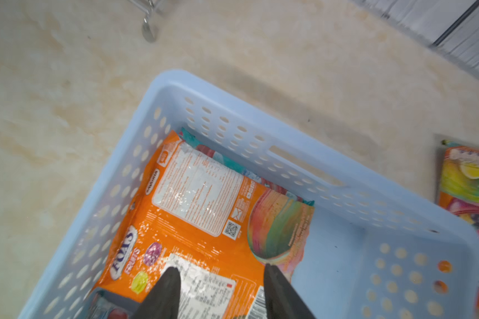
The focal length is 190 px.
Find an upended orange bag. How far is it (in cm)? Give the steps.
Pixel: (207, 223)
Edge pixels: (134, 208), (290, 278)
Span in the image = √((290 − 134)² + (278 − 208)²) = 171 px
Real span ≈ 14.7 cm
Distance from the camera = focal length × real span ÷ span in the image = 190 × 14.7 ÷ 171 = 16.3 cm
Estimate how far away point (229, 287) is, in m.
0.153
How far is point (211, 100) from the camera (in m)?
0.126
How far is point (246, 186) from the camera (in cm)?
16.3
